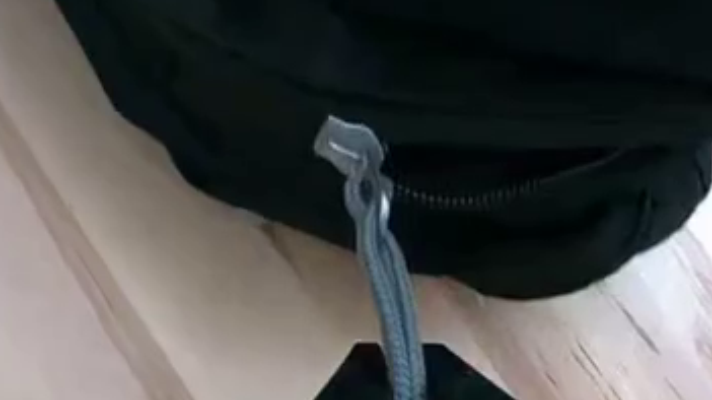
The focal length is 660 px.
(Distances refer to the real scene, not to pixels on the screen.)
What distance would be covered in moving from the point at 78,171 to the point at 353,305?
0.090 metres

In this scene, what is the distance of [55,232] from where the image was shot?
0.173m

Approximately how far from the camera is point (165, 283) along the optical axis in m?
0.180

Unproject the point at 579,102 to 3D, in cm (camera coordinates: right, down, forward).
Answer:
(4.8, -2.1, 14.5)

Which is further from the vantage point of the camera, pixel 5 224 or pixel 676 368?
pixel 676 368

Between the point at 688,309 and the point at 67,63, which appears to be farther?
the point at 688,309

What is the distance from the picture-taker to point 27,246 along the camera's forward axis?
0.550 feet

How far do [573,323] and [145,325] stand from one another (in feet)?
0.465

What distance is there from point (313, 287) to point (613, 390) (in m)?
0.110

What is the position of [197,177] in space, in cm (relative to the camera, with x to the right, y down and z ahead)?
(-4.5, -0.6, 18.6)

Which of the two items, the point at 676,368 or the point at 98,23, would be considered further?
the point at 676,368

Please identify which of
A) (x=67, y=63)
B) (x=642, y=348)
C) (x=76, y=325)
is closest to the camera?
(x=76, y=325)

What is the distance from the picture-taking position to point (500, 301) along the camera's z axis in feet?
0.721

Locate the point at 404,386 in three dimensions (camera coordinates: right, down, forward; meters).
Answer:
(0.007, 0.025, 0.088)

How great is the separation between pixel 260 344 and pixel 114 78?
8.4 centimetres

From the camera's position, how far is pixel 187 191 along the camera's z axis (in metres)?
0.195

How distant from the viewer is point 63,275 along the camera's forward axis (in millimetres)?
169

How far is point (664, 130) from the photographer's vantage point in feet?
0.479

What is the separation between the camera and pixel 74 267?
0.171m

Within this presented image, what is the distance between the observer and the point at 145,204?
18.7cm

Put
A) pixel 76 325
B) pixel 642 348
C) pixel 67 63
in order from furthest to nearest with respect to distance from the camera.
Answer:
pixel 642 348 > pixel 67 63 > pixel 76 325

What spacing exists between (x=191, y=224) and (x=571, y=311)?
0.131m

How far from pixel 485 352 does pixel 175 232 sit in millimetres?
105
